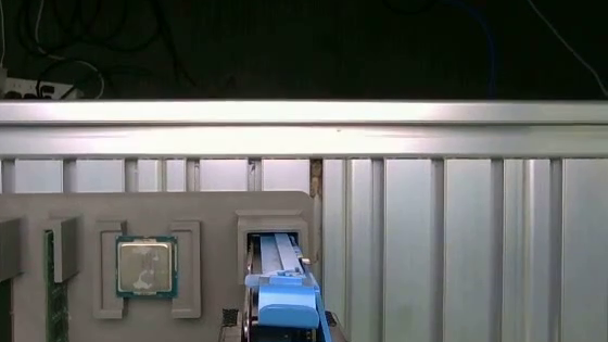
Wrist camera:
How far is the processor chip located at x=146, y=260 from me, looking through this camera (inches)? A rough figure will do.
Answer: 10in
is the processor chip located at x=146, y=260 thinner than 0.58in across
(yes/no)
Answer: No
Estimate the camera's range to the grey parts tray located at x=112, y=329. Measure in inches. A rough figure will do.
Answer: 11in
